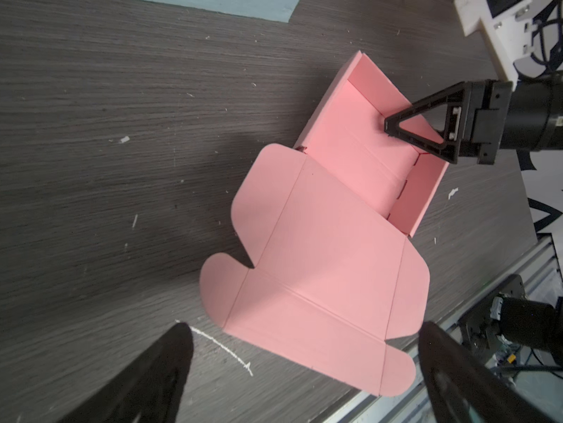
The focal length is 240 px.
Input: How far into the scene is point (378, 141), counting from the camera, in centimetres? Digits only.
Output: 27.0
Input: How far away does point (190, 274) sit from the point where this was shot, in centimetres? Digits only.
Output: 19.6
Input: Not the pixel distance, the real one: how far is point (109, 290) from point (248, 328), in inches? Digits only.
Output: 4.3
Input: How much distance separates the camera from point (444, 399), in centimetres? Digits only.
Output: 7.7
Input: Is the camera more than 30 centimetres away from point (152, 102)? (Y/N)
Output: N
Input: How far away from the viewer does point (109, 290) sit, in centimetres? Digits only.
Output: 17.6
